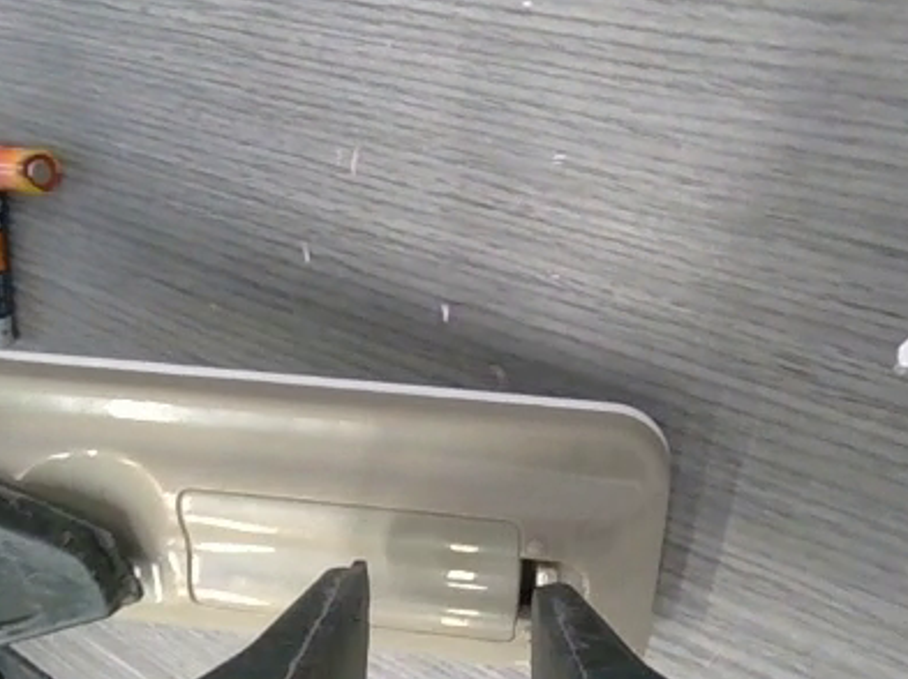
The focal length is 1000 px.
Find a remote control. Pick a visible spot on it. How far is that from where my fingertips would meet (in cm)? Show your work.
Where the fingertips would meet: at (444, 599), depth ≈ 14.9 cm
Remote control: at (289, 469), depth ≈ 16.0 cm
Ahead = object depth - fingertip depth = 16.0 - 14.9 = 1.1 cm
Right of the fingertips ≈ -2.5 cm
Down from the fingertips ≈ -1.9 cm
Straight-line distance = sqrt(ahead^2 + right^2 + down^2) = sqrt(1.1^2 + (-2.5)^2 + (-1.9)^2) = 3.3 cm
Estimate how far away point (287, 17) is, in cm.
18.2
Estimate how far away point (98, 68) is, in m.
0.216
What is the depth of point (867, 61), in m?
0.129
